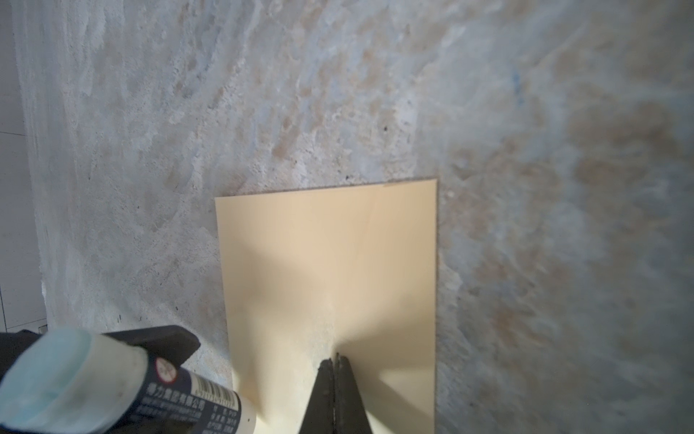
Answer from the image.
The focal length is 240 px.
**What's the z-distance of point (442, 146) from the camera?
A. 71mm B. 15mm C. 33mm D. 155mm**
A

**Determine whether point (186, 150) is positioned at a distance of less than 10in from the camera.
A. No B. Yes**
B

